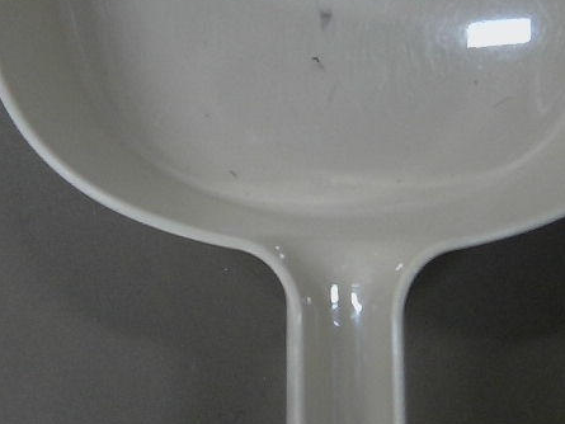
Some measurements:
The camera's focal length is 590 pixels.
**Question:** Could you figure out which of the spot at [255, 179] and the spot at [151, 364] is farther away?
1. the spot at [151, 364]
2. the spot at [255, 179]
**Answer:** 1

**Question:** Along the viewing direction, how far away is the spot at [23, 226]?
1. 158 mm
2. 386 mm
3. 247 mm
**Answer:** 3

**Question:** How far does the camera sit from the spot at [161, 312]?
1. 248 mm
2. 79 mm
3. 115 mm
4. 169 mm
**Answer:** 1

